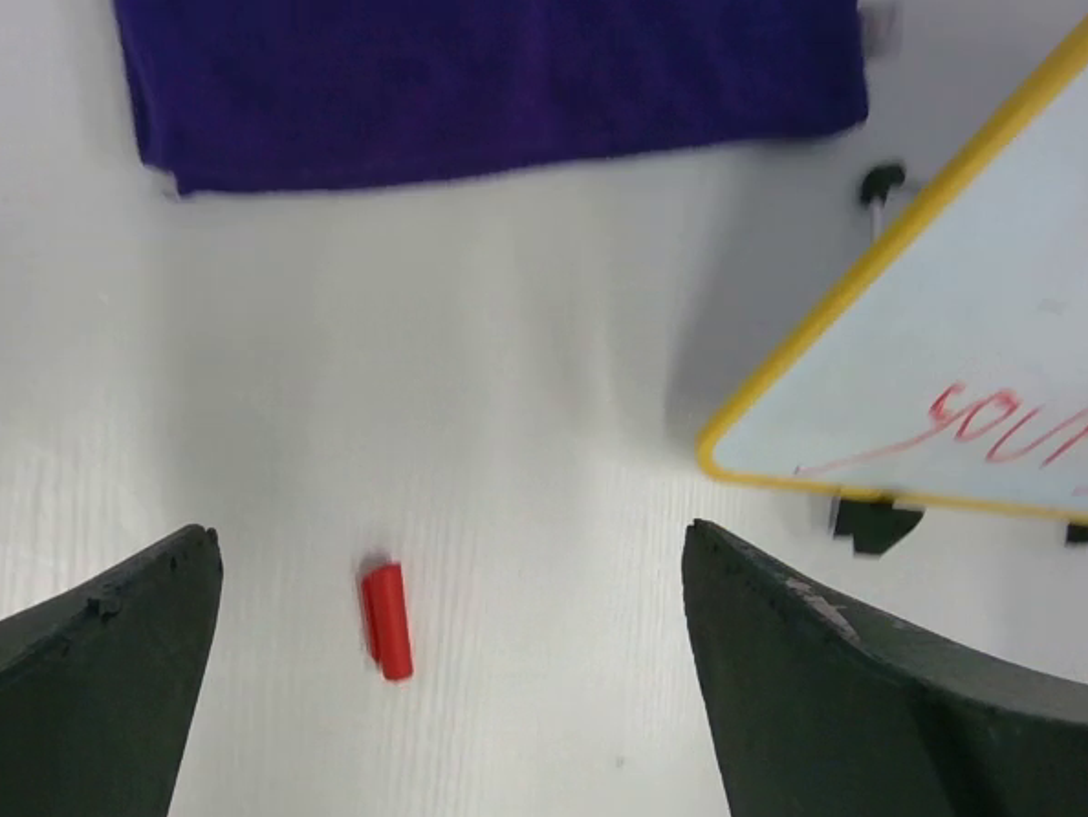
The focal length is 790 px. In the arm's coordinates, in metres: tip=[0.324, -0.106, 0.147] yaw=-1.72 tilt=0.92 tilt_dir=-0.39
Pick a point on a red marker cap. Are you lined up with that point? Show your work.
Red marker cap: at (383, 583)
Spot straight below the gripper: (335, 493)
Offset right in the image ≈ 0.016 m
Offset up in the image ≈ -0.032 m
Image right, in the arm's axes = (cos(yaw), sin(yaw)) = (cos(-1.72), sin(-1.72)) = (-0.149, -0.989)
Image up, in the arm's axes = (-sin(yaw), cos(yaw)) = (0.989, -0.149)
Move = offset right × image right + offset up × image up = 0.016 × (-0.149, -0.989) + (-0.032) × (0.989, -0.149) = (-0.034, -0.011) m
Target = tip + move = (0.324, -0.106) + (-0.034, -0.011) = (0.290, -0.117) m
Length of the move = √((-0.034)² + (-0.011)²) = 0.036 m
Lined up (within 0.02 m)? 0.036 ≥ 0.02, so no
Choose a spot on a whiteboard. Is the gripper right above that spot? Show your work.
Whiteboard: at (991, 378)
Spot straight below the gripper: (335, 493)
Offset right in the image ≈ 0.206 m
Offset up in the image ≈ 0.039 m
Image right, in the arm's axes = (cos(yaw), sin(yaw)) = (cos(-1.72), sin(-1.72)) = (-0.149, -0.989)
Image up, in the arm's axes = (-sin(yaw), cos(yaw)) = (0.989, -0.149)
Move = offset right × image right + offset up × image up = 0.206 × (-0.149, -0.989) + 0.039 × (0.989, -0.149) = (0.008, -0.210) m
Target = tip + move = (0.324, -0.106) + (0.008, -0.210) = (0.332, -0.316) m
Length of the move = √(0.008² + (-0.210)²) = 0.210 m
Lined up (within 0.02 m)? 0.210 ≥ 0.02, so no
